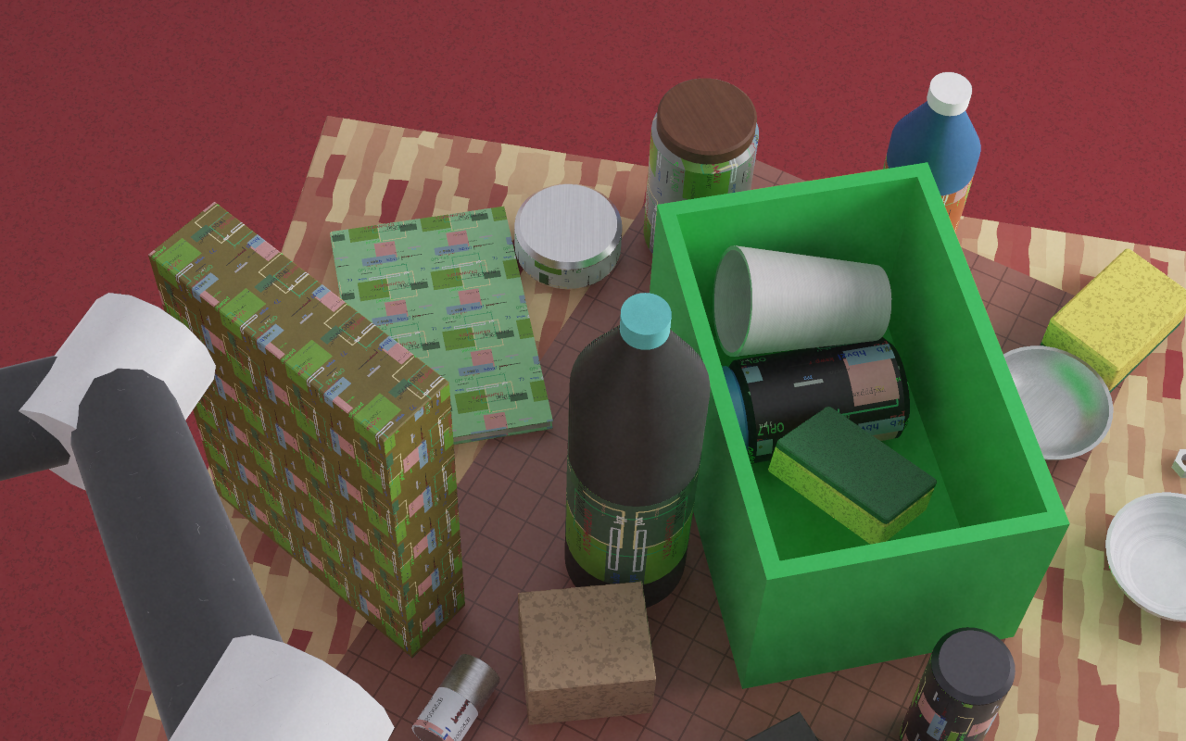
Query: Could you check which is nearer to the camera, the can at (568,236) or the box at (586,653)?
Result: The box.
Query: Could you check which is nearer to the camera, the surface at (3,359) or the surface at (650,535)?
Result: The surface at (650,535).
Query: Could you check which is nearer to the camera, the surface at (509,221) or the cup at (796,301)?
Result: The cup at (796,301).
